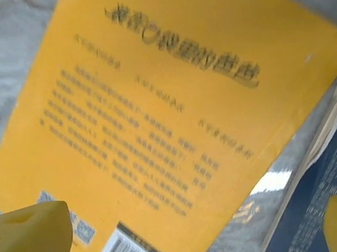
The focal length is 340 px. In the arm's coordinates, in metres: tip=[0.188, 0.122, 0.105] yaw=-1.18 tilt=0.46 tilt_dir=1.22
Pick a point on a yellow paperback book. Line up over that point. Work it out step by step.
Yellow paperback book: pixel (176, 105)
Where the gripper would land: (251, 137)
Gap right in the picture ≈ -0.038 m
Gap up in the picture ≈ 0.016 m
Picture right, in the arm's axes = (cos(yaw), sin(yaw)) = (cos(-1.18), sin(-1.18)) = (0.381, -0.925)
Picture up, in the arm's axes = (-sin(yaw), cos(yaw)) = (0.925, 0.381)
Move = gap right × picture right + gap up × picture up = -0.038 × (0.381, -0.925) + 0.016 × (0.925, 0.381) = (0.000, 0.041) m
Goal = tip + move = (0.188, 0.122) + (0.000, 0.041) = (0.188, 0.163) m
Distance to move = √(0.000² + 0.041²) = 0.041 m
Lined up before the move (within 0.02 m)? 0.041 ≥ 0.02, so no
